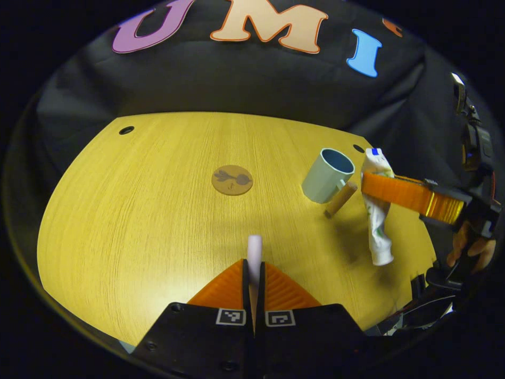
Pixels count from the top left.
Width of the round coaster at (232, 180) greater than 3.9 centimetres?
Yes.
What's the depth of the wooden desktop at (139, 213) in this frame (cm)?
Its depth is about 24.6 centimetres.
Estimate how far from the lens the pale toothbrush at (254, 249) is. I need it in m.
Roughly 0.142 metres from the viewpoint.
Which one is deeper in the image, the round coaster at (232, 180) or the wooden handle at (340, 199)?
The round coaster lies farther out.
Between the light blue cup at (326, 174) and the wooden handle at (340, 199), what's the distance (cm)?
About 5.5 centimetres.
